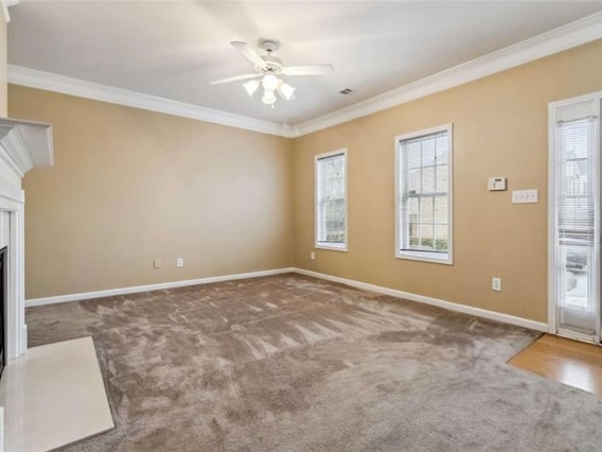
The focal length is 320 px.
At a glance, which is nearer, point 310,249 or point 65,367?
point 65,367

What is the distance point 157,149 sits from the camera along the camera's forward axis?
15.5 feet

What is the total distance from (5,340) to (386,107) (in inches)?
180

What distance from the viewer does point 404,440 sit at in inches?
59.9

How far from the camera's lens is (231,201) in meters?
5.44

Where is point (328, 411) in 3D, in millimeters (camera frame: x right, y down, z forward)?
(153, 1031, 1777)

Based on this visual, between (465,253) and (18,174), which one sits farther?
(465,253)

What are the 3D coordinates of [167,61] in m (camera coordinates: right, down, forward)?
(-1.42, -1.77, 3.49)

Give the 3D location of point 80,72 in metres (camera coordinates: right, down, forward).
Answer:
(-2.56, -1.78, 3.83)

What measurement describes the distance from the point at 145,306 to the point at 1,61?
8.60ft

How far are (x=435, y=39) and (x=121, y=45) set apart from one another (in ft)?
9.91

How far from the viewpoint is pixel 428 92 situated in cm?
386

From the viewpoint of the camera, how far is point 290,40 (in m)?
3.03

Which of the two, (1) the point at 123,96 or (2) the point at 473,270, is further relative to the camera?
(1) the point at 123,96

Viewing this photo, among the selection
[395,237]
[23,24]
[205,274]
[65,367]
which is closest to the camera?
[65,367]

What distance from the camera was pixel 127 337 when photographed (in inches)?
114

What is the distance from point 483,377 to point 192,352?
7.05ft

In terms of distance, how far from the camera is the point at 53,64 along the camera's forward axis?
3632 millimetres

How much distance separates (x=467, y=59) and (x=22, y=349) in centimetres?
483

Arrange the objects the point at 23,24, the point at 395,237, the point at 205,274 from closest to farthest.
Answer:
the point at 23,24, the point at 395,237, the point at 205,274

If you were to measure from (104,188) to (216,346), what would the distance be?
2.92m

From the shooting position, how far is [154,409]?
1.84 meters

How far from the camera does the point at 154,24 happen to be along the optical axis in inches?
112
